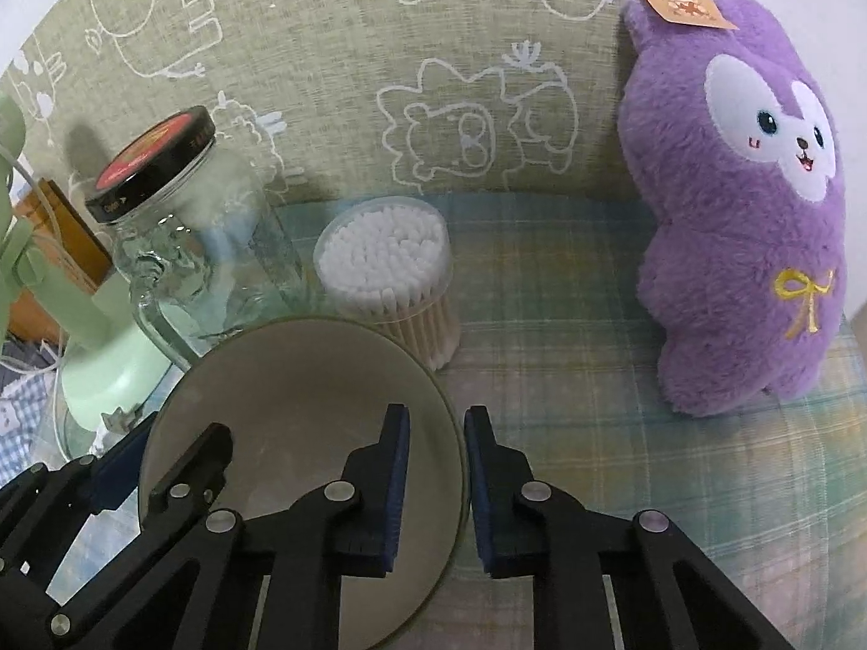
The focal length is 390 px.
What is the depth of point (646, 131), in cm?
13.3
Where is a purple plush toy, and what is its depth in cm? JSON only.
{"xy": [723, 116], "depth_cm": 10.3}
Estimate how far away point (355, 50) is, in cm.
18.0
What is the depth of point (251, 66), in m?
0.185
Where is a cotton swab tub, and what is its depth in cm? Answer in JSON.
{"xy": [383, 257], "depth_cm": 14.9}
